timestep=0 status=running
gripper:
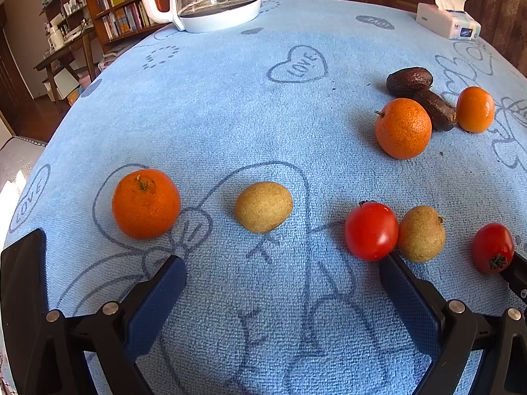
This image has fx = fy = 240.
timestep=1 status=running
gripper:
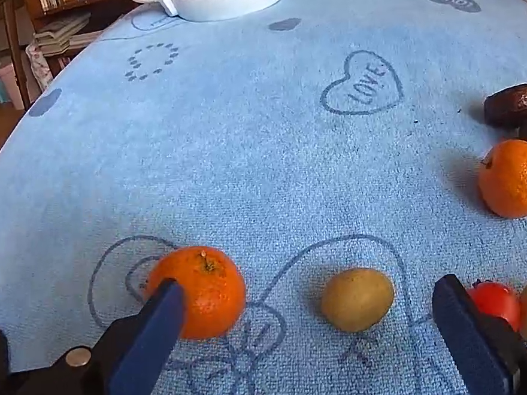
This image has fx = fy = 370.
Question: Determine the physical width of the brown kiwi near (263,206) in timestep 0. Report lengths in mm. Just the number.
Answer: 27

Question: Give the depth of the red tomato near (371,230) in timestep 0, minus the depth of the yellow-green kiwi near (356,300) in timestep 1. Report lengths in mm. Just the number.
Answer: -29

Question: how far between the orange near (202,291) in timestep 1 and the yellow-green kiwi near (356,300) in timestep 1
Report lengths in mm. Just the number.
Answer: 56

